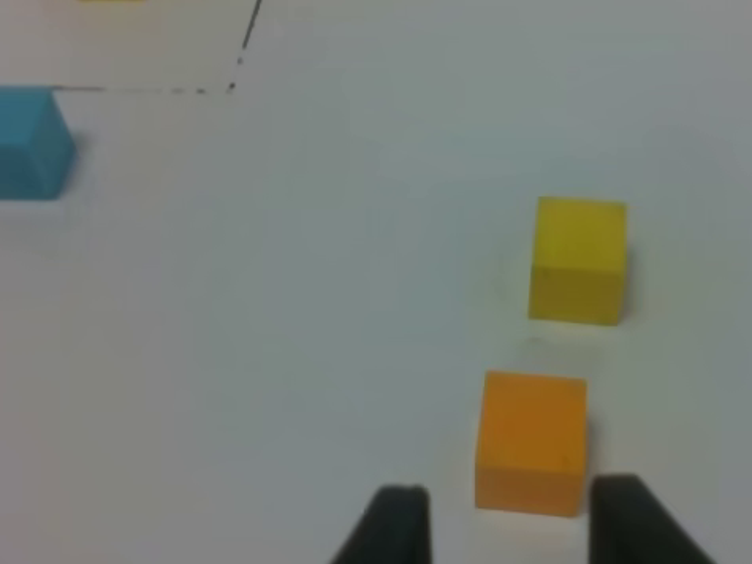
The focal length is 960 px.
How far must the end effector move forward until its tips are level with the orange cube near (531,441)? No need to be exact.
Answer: 21 centimeters
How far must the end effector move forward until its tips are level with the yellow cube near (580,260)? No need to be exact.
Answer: 28 centimeters
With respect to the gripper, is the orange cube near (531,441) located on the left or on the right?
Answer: right
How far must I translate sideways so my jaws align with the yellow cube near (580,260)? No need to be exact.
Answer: right 5 centimeters
